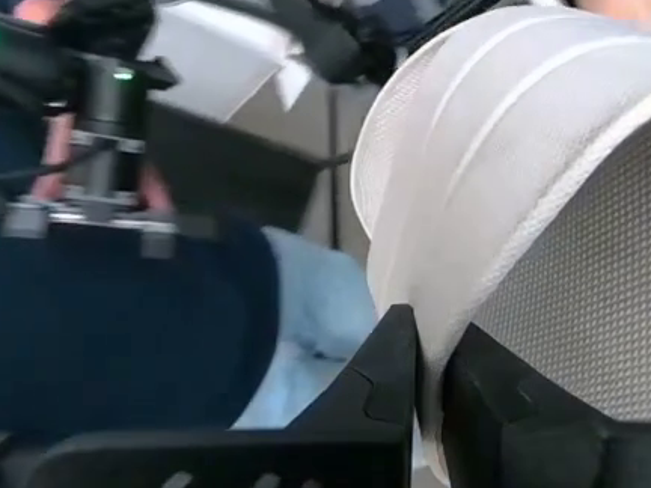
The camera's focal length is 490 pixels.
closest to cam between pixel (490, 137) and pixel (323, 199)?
pixel (490, 137)
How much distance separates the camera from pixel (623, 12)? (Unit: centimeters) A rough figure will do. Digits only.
45
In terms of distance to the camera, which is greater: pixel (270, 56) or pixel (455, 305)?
pixel (270, 56)
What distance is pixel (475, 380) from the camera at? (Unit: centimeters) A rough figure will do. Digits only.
7
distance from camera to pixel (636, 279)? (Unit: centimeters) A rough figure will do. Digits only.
13
